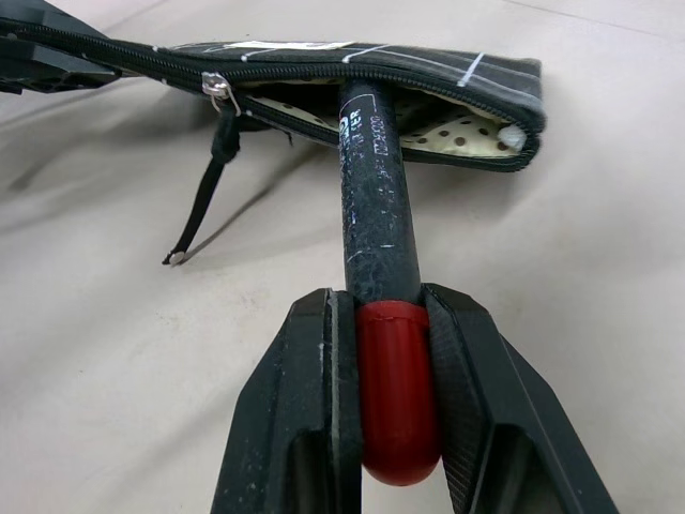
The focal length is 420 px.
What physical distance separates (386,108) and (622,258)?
11.0 centimetres

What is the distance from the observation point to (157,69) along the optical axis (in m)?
0.173

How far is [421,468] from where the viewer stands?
70 millimetres

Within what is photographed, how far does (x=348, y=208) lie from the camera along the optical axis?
0.110 meters

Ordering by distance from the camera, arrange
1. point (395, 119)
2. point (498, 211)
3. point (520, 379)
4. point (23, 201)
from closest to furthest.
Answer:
point (520, 379), point (395, 119), point (498, 211), point (23, 201)

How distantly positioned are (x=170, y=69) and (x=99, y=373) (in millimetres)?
126

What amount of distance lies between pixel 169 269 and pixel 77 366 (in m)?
0.054

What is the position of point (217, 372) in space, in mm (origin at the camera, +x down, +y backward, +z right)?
(45, -161, -46)

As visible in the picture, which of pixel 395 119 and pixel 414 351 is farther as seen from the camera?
pixel 395 119

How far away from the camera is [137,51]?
17.4 centimetres

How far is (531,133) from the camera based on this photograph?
14.9 centimetres

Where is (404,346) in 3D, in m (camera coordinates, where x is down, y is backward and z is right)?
(0.016, -0.077, 0.012)

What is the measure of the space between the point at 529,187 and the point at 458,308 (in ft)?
0.444

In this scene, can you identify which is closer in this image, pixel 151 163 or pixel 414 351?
pixel 414 351

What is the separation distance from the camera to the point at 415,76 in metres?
0.137

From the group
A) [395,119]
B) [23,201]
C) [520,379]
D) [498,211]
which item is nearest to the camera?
[520,379]

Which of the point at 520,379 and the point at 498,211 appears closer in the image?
the point at 520,379

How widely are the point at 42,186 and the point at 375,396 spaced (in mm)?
248

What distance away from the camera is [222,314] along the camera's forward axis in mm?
175

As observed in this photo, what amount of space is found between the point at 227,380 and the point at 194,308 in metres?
0.037

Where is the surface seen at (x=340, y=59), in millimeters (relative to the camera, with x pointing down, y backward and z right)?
(-67, -142, 1)

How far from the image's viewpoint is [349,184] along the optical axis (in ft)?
0.374

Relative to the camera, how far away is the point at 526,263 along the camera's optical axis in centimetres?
16.7
